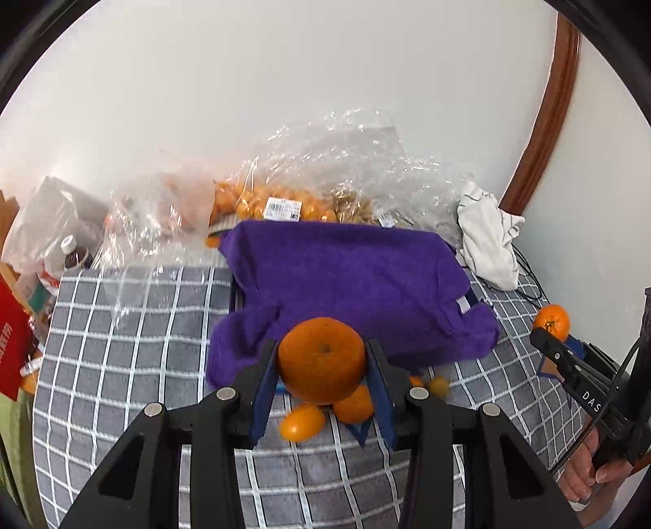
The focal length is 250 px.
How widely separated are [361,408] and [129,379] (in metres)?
0.24

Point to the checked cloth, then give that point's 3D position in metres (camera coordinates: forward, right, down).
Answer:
(121, 366), at (0.195, -0.218, 0.092)

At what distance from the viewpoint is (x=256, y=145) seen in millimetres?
366

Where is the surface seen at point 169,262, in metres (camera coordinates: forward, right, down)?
(0.288, -0.204, -0.027)

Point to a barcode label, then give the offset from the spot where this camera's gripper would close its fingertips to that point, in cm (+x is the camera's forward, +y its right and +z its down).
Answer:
(282,211), offset (25.7, -6.2, -14.8)

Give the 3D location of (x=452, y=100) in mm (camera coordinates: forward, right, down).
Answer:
(368, 276, -384)

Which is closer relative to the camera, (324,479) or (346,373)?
(346,373)

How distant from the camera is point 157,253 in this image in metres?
0.28

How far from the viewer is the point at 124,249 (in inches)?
9.99

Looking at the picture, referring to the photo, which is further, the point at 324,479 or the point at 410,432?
the point at 324,479

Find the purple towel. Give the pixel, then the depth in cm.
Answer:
(350, 285), 33.0 cm

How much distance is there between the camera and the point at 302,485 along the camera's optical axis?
163 millimetres

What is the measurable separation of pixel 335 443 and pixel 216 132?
49.0cm

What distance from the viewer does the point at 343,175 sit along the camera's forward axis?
42.6 cm

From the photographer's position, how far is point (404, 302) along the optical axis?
12.90 inches

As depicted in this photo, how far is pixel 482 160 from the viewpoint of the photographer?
48.3 centimetres

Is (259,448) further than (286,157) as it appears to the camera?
No

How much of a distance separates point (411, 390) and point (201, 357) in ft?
0.73

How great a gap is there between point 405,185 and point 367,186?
0.255 feet

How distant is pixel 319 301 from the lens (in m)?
0.30
